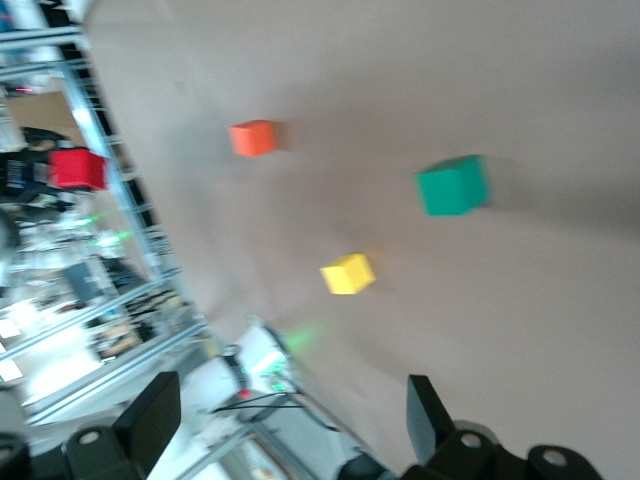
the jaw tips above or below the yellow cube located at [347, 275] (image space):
below
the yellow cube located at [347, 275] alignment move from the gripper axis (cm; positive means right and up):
+5.3, -4.3
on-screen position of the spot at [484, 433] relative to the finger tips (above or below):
below
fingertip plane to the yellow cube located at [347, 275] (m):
0.432
